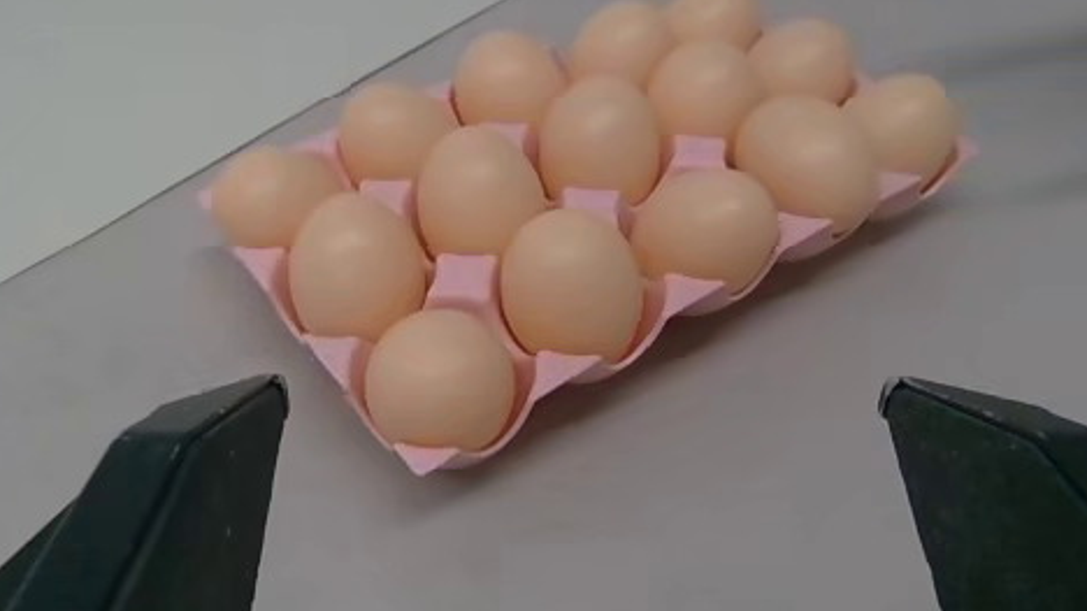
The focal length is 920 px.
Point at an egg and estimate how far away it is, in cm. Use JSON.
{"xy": [440, 370], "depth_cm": 23.0}
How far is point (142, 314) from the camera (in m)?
0.283
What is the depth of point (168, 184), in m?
0.329
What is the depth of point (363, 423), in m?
0.253
